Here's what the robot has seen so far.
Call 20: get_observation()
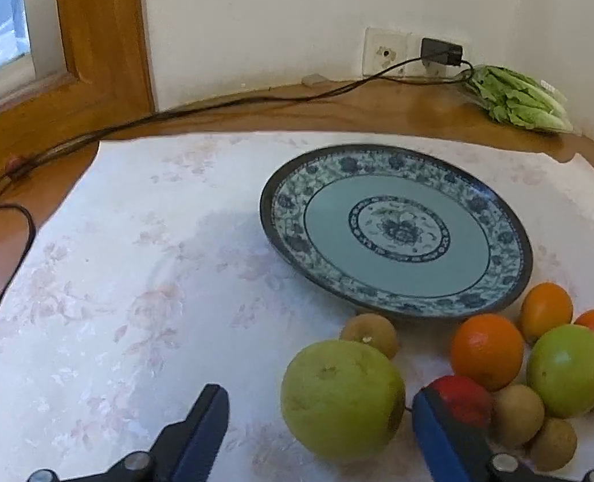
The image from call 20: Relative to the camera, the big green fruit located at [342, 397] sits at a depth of 9.2 cm.
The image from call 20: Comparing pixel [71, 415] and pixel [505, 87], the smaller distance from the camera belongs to pixel [71, 415].
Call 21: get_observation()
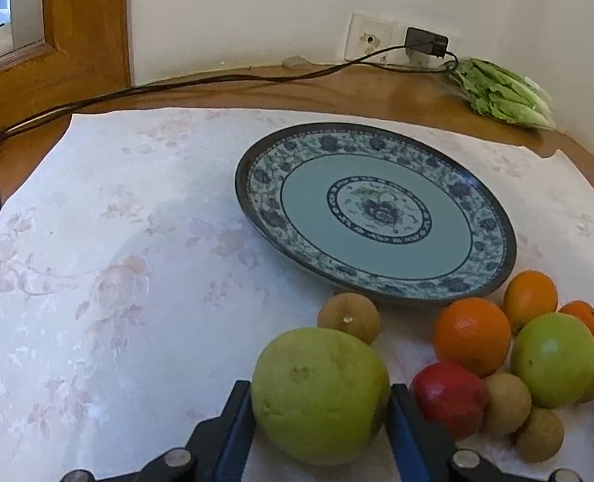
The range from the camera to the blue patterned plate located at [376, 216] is 20.6 cm.
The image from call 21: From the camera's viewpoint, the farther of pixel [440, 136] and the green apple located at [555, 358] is pixel [440, 136].
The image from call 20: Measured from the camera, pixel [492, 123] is 44.3 cm away.
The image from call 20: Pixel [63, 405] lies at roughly 12.6 cm from the camera.
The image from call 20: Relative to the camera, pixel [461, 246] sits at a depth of 20.8 cm.
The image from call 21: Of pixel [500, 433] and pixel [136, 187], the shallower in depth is pixel [500, 433].
